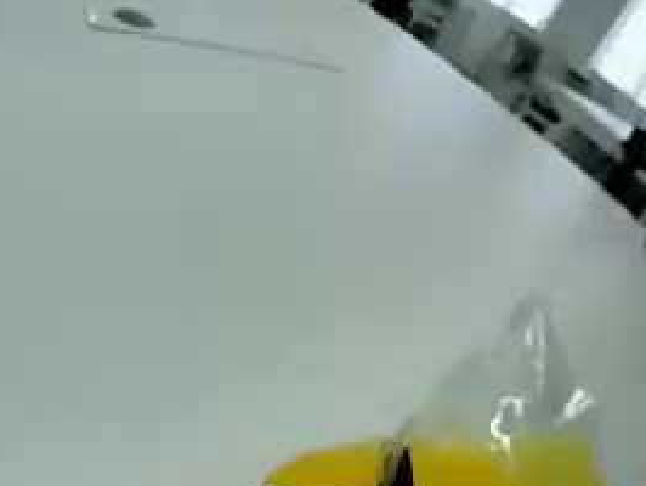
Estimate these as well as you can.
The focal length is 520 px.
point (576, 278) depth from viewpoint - 0.41 metres.
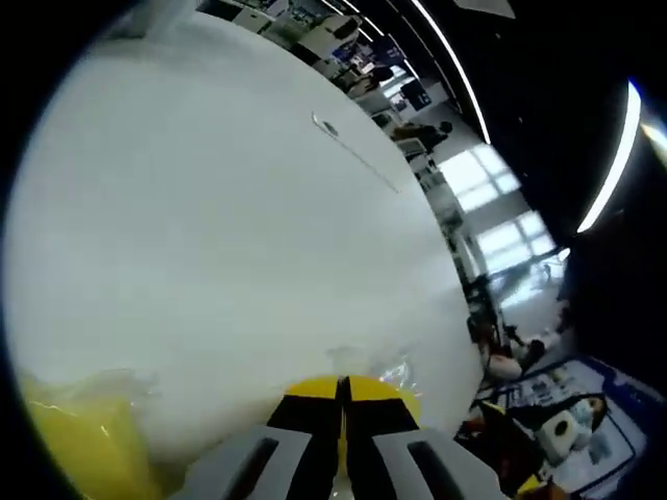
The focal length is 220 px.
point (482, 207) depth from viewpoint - 3.71 metres.
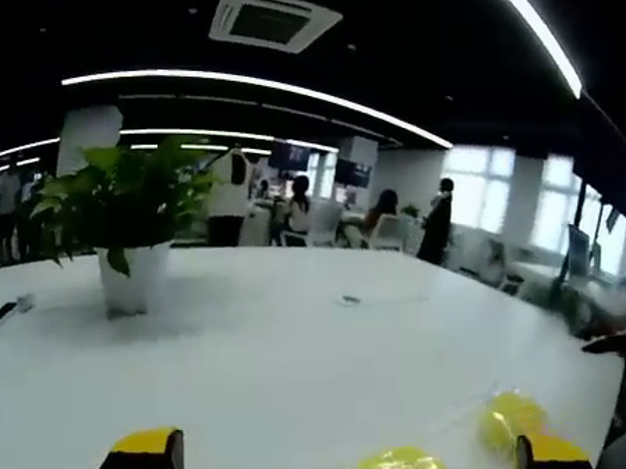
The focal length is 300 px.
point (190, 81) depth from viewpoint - 4.00 metres.
